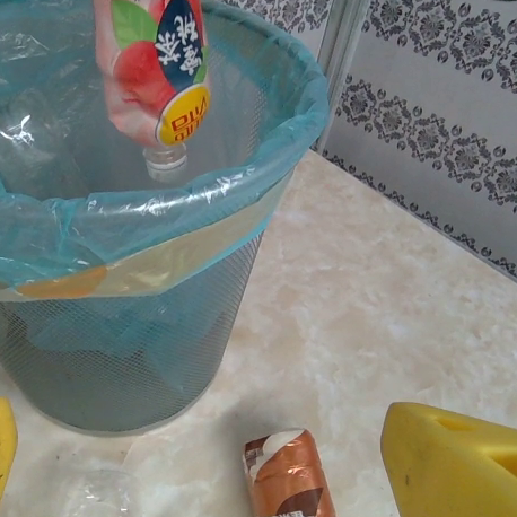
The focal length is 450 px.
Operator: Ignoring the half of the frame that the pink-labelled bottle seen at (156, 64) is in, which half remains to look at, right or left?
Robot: right
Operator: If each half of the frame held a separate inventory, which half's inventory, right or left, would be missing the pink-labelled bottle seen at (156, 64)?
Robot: right
